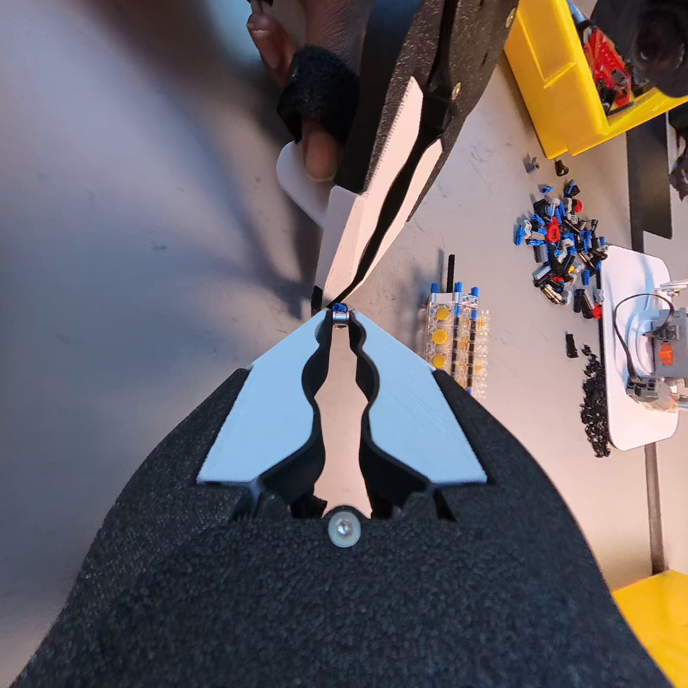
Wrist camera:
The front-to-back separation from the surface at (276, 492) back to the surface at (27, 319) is 5.9 cm.
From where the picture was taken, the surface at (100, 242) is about 13.7 cm away.
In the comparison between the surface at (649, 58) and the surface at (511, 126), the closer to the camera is the surface at (649, 58).
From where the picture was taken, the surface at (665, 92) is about 10.2 cm away.
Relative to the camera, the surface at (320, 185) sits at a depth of 13.5 cm.
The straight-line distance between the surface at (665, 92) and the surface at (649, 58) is 1.3 cm.
